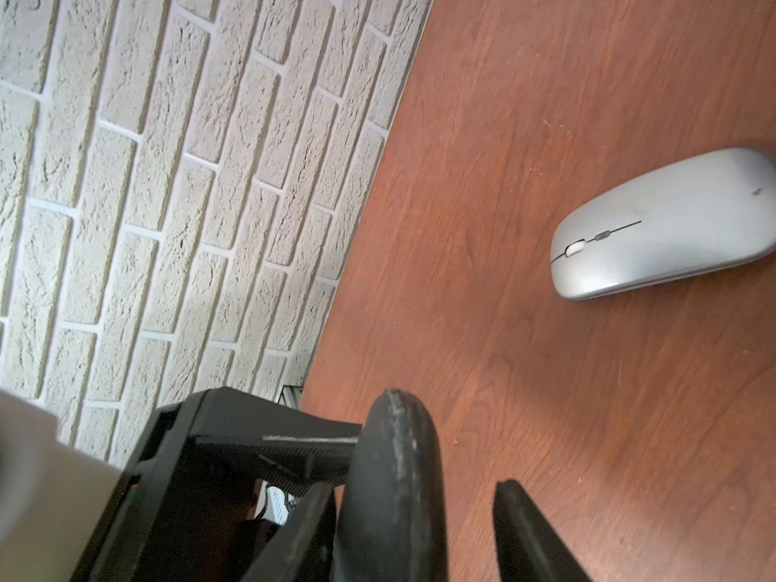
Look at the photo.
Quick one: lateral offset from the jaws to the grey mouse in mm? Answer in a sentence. Laterally, the grey mouse lies away from the gripper tips by 139 mm to the right.
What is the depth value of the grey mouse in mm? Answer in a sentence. Measured from the camera, the grey mouse is 189 mm away.
